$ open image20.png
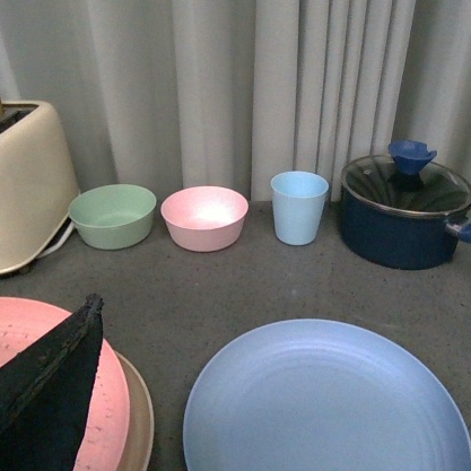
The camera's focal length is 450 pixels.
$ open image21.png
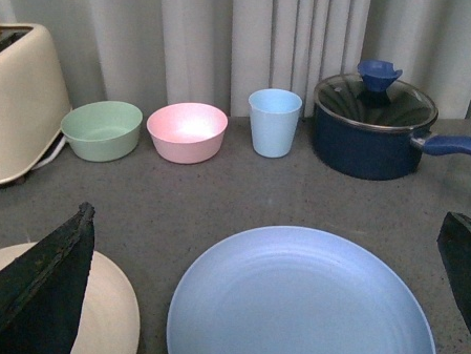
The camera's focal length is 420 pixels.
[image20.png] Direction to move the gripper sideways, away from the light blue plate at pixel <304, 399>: left.
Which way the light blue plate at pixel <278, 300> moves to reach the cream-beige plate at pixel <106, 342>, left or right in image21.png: left.
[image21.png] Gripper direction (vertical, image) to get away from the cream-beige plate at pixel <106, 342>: up.
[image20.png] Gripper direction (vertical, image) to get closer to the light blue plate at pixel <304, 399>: down.
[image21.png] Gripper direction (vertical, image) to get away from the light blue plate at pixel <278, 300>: up.
